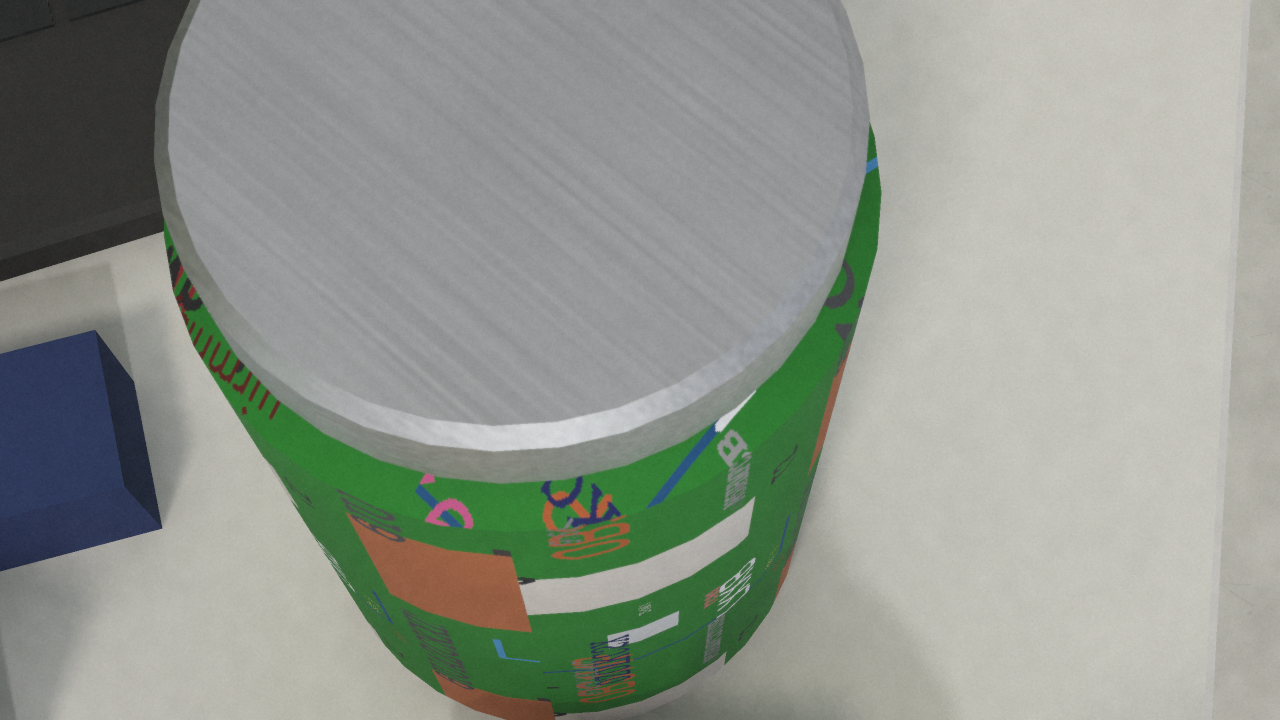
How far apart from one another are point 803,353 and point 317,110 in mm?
59

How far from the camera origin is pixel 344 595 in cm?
33.1

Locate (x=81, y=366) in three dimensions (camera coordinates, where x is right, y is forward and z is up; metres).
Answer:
(-0.096, 0.319, -0.001)

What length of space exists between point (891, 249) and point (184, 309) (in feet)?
0.579

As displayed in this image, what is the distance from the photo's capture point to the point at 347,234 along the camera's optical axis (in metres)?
0.192

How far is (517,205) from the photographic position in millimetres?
193

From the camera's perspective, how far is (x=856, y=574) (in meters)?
0.332

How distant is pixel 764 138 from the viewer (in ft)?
0.643

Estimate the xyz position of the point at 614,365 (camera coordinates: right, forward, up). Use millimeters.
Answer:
(-3, 187, -1)

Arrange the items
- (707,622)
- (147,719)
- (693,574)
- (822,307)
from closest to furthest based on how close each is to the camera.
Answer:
(822,307) < (693,574) < (707,622) < (147,719)

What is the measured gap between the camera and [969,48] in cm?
37.0

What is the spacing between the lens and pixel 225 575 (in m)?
0.332

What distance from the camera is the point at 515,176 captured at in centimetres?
19.4

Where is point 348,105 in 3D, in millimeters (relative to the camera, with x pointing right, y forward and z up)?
(-31, 198, 27)

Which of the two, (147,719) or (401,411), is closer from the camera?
(401,411)

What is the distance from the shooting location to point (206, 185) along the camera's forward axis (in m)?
0.194

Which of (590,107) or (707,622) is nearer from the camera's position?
(590,107)

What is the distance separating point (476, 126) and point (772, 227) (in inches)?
1.31

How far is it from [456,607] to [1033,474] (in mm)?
138

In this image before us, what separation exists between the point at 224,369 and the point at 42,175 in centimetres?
16.0

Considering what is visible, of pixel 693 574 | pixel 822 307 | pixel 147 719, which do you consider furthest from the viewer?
pixel 147 719

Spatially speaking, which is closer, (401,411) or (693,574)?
(401,411)

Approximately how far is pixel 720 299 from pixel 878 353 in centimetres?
16.2
